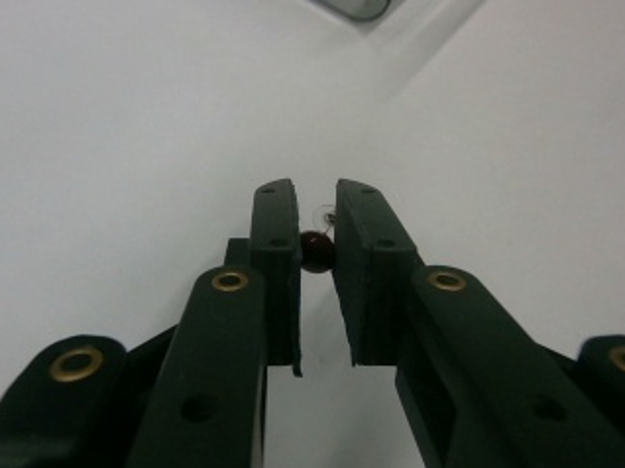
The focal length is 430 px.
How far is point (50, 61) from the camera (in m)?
0.176
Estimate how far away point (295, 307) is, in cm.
8.7
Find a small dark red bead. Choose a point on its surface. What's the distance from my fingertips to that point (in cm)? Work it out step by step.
Where the fingertips would meet: pixel (323, 243), depth ≈ 11.2 cm
Small dark red bead: pixel (315, 250), depth ≈ 10.8 cm
Forward = object depth - fingertip depth = 10.8 - 11.2 = -0.4 cm
Right of the fingertips ≈ -0.2 cm
Down from the fingertips ≈ 0.2 cm
Distance = √(forward² + right² + down²) = √((-0.4)² + (-0.2)² + 0.2²) = 0.5 cm
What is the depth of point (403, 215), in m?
0.145
